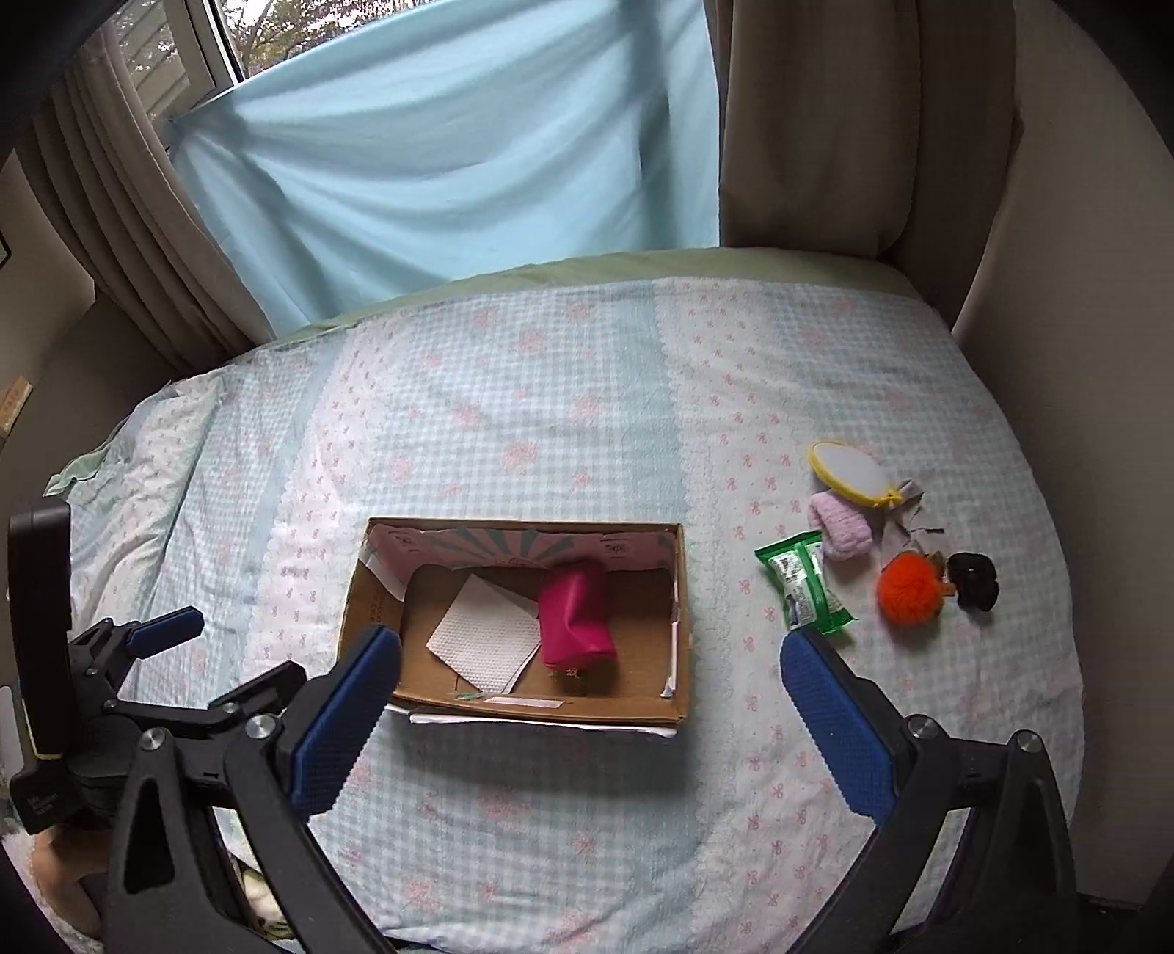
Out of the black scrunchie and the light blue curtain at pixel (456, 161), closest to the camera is the black scrunchie.
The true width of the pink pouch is 2.6 inches.
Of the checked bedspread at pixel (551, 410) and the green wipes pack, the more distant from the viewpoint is the checked bedspread.
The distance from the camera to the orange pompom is 14.0 inches.
